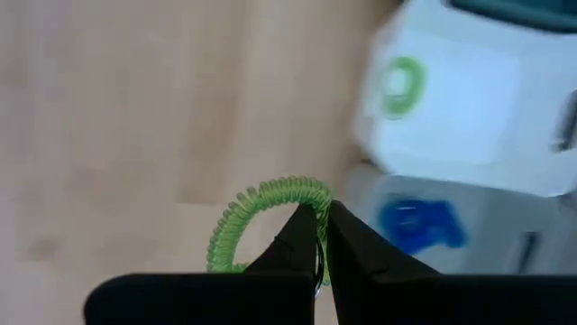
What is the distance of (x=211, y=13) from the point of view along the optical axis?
262 millimetres

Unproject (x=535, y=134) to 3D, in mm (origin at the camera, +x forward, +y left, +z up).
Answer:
(292, -248, 30)

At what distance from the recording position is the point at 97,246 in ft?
0.955

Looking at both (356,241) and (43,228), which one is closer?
(356,241)

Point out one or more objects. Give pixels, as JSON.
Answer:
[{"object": "green spring keychain", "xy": [261, 212]}]

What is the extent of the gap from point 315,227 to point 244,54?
0.231m

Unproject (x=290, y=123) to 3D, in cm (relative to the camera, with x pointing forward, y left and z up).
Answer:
(29.2, -0.1, 4.1)

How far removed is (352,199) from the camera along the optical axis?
0.271 meters

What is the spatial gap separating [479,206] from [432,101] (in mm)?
138

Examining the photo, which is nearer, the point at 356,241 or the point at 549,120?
the point at 356,241

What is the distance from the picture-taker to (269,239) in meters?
0.314

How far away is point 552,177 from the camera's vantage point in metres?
0.265

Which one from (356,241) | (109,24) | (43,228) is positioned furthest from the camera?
(43,228)

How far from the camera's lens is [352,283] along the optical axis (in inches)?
2.73

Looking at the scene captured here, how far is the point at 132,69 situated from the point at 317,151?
0.190m

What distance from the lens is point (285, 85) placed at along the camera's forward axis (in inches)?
11.16

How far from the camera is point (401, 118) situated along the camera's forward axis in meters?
0.300

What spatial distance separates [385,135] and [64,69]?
30.7cm
